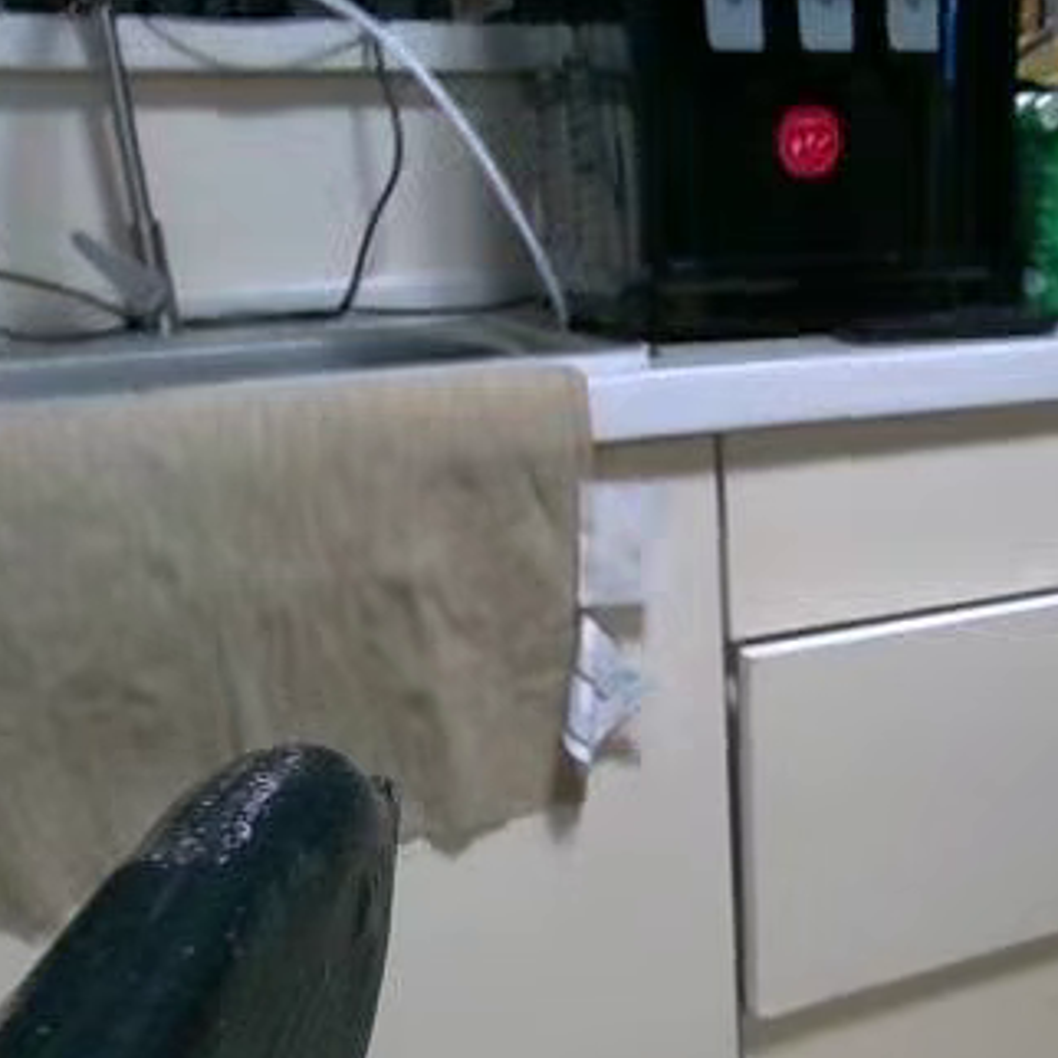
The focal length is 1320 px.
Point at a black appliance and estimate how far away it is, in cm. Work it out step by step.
Pixel: (780, 119)
Edges: (543, 123), (1013, 123)
Apparent size = 1013 - 543 = 470 px
Physical size ≈ 34.6 cm
Distance = focal length × physical size / apparent size = 1320 × 34.6 / 470 = 97.2 cm
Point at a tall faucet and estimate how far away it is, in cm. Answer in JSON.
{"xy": [142, 277], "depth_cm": 102.9}
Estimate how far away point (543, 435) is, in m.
0.69
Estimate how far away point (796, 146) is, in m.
0.91
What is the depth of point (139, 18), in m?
1.01
